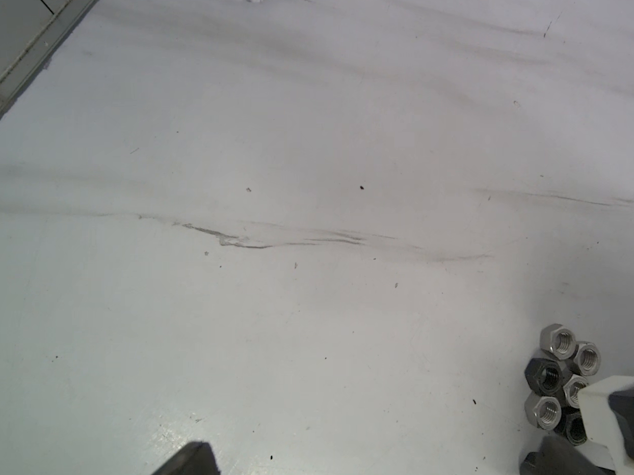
How far are the pincers' tips from the shiny hexagonal nut at (558, 341) (m)? Number only.
0.238
Left of the end effector or right of it, where's the black nut at (544, 373)?
right
How far is the black nut at (544, 373) beyond where the jaws currently end, along the gripper axis (m)? Number only.
0.141
